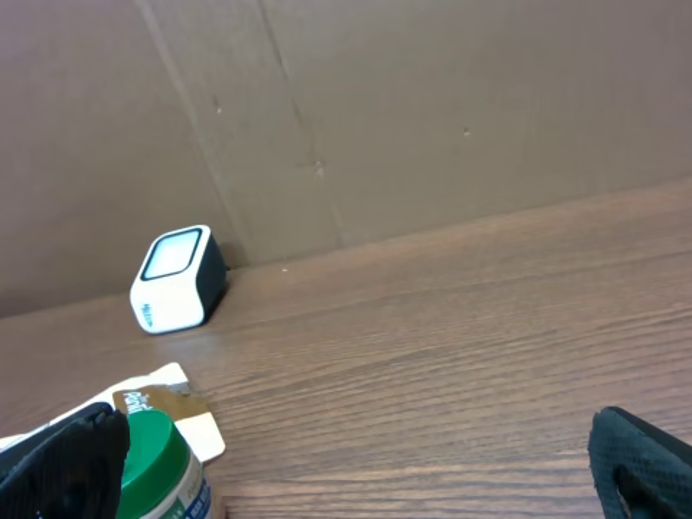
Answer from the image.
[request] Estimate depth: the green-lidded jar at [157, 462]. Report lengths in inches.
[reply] Approximately 10.2 inches.
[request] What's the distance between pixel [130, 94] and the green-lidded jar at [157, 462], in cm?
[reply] Approximately 51.9 centimeters.
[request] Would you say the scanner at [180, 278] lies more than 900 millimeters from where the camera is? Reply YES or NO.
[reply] NO.
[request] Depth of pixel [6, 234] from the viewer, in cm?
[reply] Approximately 78.1 centimeters.
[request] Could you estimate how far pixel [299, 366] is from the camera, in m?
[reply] Approximately 0.440 meters.
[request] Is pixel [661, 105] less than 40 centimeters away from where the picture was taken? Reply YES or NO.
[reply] NO.
